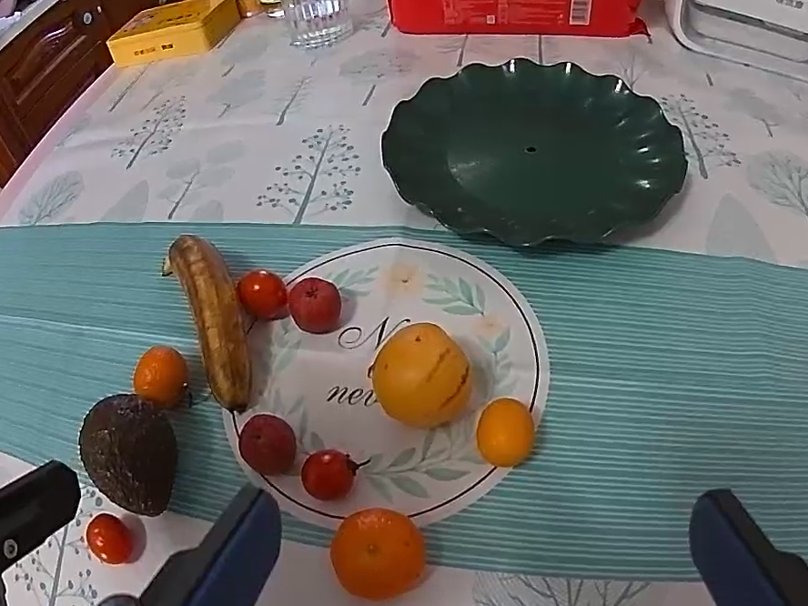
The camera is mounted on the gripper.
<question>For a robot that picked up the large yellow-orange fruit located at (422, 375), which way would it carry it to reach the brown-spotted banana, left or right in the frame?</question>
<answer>left</answer>
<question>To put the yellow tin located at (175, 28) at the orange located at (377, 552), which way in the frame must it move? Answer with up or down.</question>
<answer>down</answer>
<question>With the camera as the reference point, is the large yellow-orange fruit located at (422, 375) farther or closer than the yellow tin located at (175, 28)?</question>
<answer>closer</answer>
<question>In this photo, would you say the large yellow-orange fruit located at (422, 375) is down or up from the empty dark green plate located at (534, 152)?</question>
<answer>down</answer>
